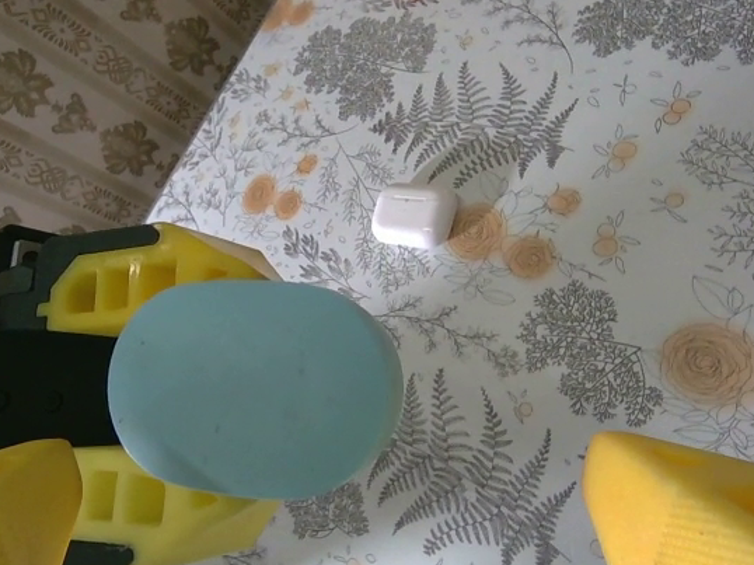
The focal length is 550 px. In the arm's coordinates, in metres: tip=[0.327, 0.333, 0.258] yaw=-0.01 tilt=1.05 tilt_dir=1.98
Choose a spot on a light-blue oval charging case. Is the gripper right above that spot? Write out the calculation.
Light-blue oval charging case: at (254, 389)
Where the gripper would land: (331, 463)
Offset right in the picture ≈ -0.011 m
Offset up in the picture ≈ 0.013 m
Picture right, in the arm's axes = (cos(yaw), sin(yaw)) = (cos(-0.01), sin(-0.01)) = (1.000, -0.010)
Picture up, in the arm's axes = (-sin(yaw), cos(yaw)) = (0.010, 1.000)
Move = offset right × picture right + offset up × picture up = -0.011 × (1.000, -0.010) + 0.013 × (0.010, 1.000) = (-0.011, 0.013) m
Target = tip + move = (0.327, 0.333) + (-0.011, 0.013) = (0.316, 0.346) m
Length of the move = √((-0.011)² + 0.013²) = 0.017 m
Lined up (within 0.02 m)? 0.017 < 0.02, so yes
